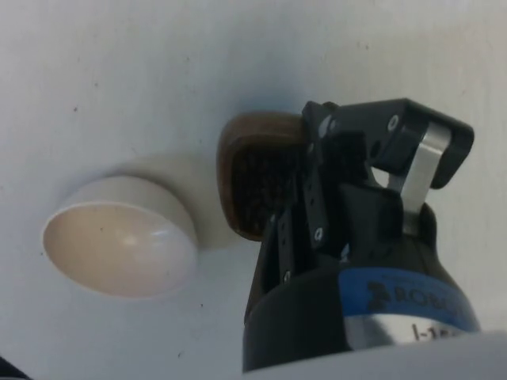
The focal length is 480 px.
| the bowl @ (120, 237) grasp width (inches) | 4.4 |
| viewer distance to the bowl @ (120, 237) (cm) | 42.4 |
